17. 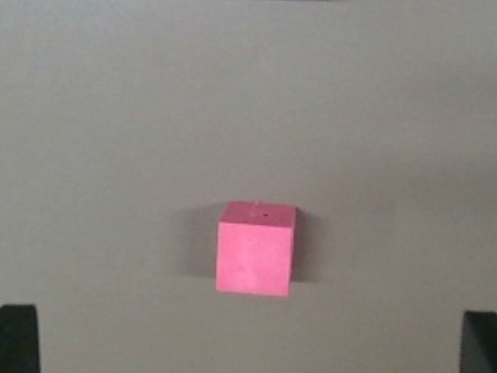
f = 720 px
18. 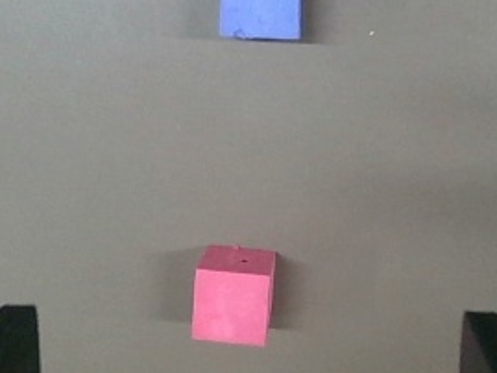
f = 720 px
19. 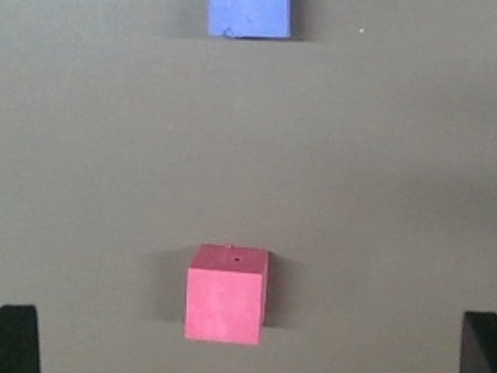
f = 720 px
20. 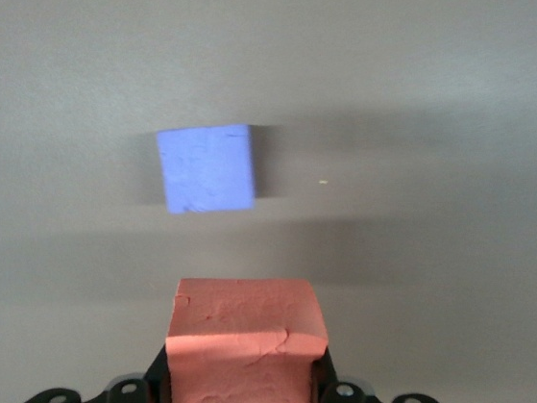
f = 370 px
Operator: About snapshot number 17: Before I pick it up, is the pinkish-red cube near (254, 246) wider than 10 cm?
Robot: no
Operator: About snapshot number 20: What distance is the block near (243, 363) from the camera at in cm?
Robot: ~13.6 cm
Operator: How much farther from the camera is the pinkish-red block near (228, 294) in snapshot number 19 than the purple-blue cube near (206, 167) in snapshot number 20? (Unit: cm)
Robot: 30.9 cm
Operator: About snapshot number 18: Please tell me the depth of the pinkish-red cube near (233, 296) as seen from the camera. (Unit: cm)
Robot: ~56.6 cm
